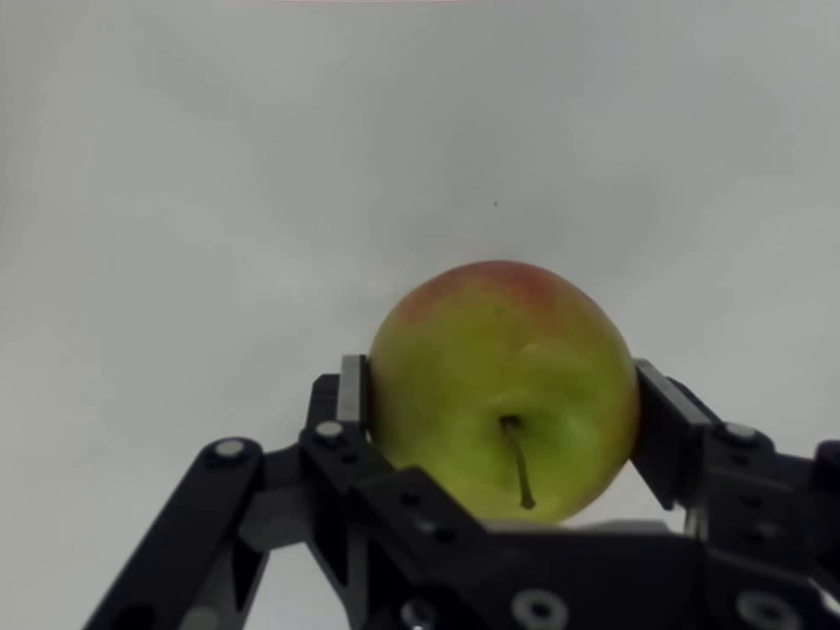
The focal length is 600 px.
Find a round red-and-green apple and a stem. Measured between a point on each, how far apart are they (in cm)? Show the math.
Round red-and-green apple: pixel (504, 377), depth ≈ 13.3 cm
Stem: pixel (511, 421), depth ≈ 13.8 cm
Difference across the image ≈ 1.1 cm
Depth difference = 13.8 − 13.3 = 0.5 cm
Distance = √(difference across the image² + depth difference²) = √(1.1² + 0.5²) = 1.2 cm
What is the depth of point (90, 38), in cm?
17.6
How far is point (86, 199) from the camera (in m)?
0.188
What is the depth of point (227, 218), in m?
0.191
